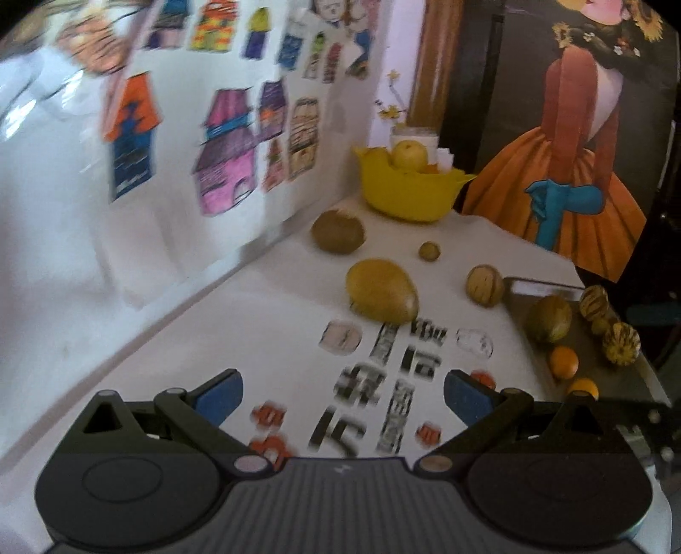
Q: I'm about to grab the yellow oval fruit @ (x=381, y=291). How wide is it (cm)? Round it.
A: 7 cm
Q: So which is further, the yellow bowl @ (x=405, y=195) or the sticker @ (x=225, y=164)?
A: the yellow bowl
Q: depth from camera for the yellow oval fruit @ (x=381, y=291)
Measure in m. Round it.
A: 0.27 m
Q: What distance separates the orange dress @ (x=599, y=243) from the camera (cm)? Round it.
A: 71 cm
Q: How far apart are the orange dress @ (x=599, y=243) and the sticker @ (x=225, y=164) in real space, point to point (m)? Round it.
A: 1.00 m
